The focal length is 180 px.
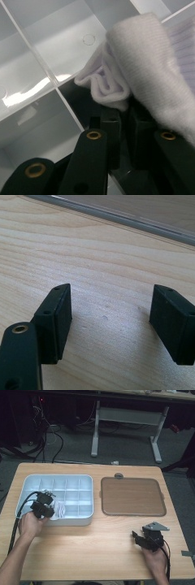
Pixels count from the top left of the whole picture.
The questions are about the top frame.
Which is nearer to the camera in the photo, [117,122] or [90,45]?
[117,122]

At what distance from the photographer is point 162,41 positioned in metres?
0.083

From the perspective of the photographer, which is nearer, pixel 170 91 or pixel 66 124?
pixel 170 91

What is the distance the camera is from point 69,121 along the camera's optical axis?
22.9cm

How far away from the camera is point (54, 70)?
23.8 cm

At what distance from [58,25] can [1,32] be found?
7.6 centimetres

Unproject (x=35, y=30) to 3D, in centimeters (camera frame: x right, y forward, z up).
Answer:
(-8.6, 24.8, 9.3)

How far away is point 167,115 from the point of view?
75mm

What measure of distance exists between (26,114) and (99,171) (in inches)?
4.94

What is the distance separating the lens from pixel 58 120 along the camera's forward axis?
22.8cm

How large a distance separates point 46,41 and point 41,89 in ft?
0.218

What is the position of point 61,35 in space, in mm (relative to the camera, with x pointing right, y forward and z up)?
(-51, 249, 87)

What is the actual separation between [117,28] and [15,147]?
0.645ft

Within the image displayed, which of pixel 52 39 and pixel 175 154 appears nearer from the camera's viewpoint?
pixel 175 154

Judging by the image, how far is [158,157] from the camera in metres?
0.067

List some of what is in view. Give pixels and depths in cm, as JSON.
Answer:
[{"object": "white sock", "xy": [157, 76], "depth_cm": 7.5}]

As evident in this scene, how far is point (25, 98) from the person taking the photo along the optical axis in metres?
0.234

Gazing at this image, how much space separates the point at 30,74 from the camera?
0.787ft
